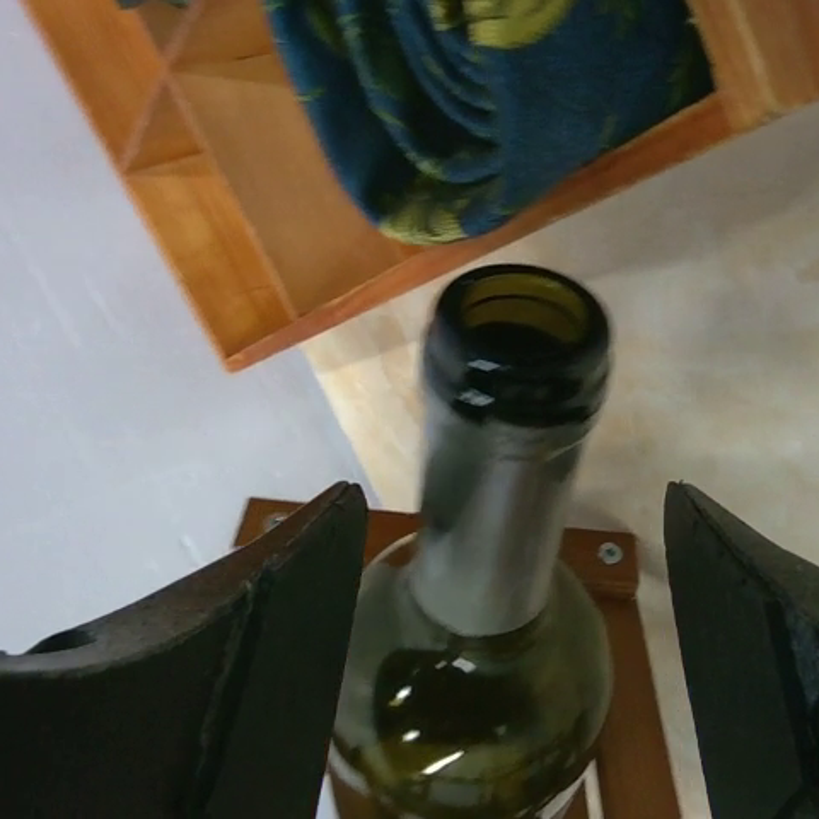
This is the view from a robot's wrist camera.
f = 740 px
To push the tray at pixel 205,222 aside, should the gripper travel along the right or left part of the frame?

left

If a printed copy of the photo were rotated by 180 degrees twice, where would the tray at pixel 205,222 be, right or left?

left

